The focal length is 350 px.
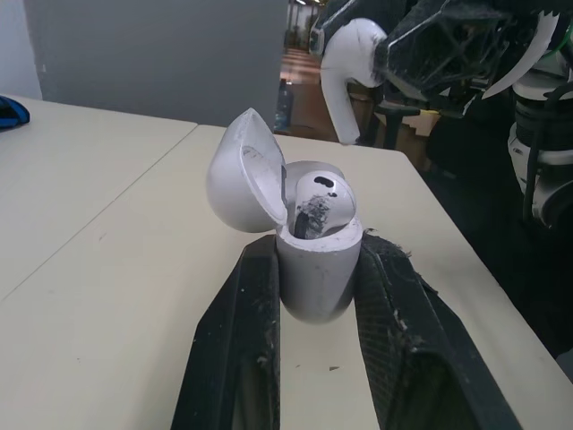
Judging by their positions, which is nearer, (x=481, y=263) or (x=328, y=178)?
(x=328, y=178)

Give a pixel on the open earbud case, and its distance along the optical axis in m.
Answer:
[319, 277], 0.078 m

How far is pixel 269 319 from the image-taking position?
6.4 centimetres

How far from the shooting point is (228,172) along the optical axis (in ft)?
0.249

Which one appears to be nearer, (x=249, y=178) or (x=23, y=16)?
(x=249, y=178)

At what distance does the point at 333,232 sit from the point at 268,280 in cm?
1.9

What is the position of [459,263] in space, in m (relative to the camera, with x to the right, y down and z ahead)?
(0.174, 0.049, 0.356)

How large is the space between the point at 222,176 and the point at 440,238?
0.375 m

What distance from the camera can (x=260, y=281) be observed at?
6.9 centimetres

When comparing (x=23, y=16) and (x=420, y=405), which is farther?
(x=23, y=16)

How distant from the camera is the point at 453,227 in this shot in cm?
42.7

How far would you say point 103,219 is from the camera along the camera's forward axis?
0.343 m

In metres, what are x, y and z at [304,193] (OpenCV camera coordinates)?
(0.004, -0.005, 0.082)

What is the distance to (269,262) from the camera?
0.075 metres

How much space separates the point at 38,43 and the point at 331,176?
913 mm

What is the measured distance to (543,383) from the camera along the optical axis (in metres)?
0.234

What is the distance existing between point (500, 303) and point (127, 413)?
0.971 feet

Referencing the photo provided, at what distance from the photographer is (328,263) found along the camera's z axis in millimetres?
76
